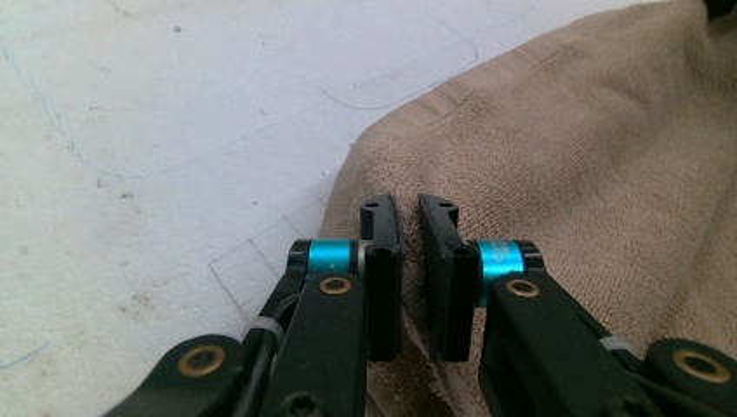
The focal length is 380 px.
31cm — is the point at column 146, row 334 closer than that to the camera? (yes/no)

Yes

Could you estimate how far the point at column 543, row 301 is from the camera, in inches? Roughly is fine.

That's 3in.

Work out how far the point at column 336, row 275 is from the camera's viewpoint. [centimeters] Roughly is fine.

Maybe 7cm.

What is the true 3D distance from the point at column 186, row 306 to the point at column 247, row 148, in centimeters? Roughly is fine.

Looks like 9cm.

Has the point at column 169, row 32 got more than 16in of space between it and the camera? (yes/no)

No

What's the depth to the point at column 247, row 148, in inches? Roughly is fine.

It's roughly 8in from the lens.

